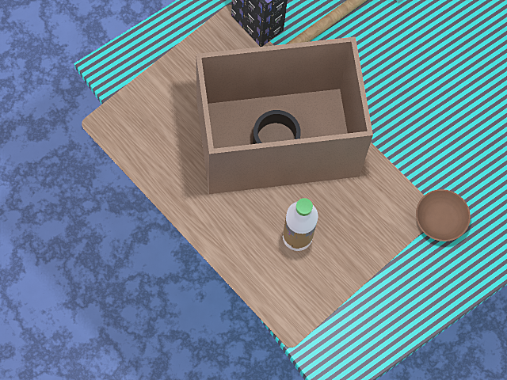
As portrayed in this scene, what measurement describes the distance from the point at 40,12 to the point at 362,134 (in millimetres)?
1445

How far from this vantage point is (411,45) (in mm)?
2651

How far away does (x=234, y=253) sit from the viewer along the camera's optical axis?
8.155 ft

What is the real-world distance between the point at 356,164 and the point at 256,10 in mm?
360

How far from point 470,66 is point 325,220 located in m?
0.453

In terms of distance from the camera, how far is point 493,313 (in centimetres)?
326.1

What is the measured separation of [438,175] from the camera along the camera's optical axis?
8.391ft

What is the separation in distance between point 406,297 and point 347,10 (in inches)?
23.98

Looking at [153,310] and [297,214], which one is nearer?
[297,214]

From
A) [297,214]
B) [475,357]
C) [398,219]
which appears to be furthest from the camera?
[475,357]

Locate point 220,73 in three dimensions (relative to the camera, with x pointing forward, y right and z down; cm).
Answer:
(245.6, -6.3, -22.3)

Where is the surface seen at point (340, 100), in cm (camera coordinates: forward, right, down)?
(259.8, 17.5, -18.0)

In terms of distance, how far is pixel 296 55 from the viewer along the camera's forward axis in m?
2.428

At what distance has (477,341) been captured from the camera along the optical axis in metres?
3.235

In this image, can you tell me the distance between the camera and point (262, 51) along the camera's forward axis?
2.392 metres

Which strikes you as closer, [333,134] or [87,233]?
[333,134]

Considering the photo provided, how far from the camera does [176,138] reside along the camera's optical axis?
2.561 metres
